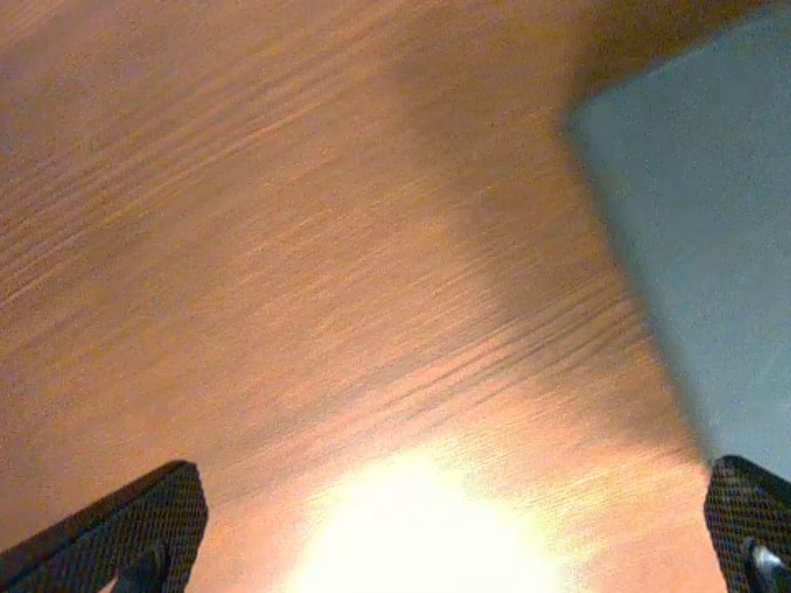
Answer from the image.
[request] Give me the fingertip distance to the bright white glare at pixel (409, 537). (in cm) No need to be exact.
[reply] 23
